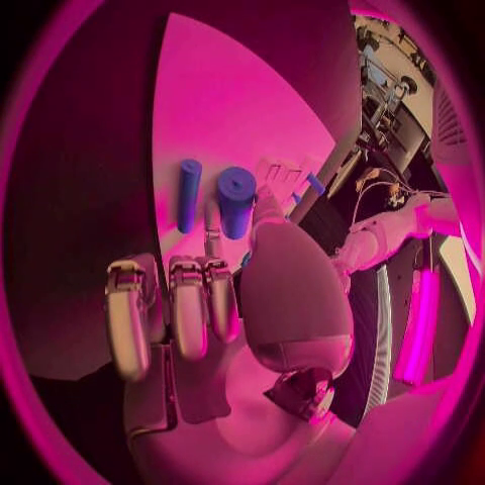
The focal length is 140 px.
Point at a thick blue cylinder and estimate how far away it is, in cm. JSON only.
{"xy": [191, 171], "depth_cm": 7.9}
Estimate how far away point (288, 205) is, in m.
0.307
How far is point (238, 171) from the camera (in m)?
0.121
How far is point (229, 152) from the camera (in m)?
0.107
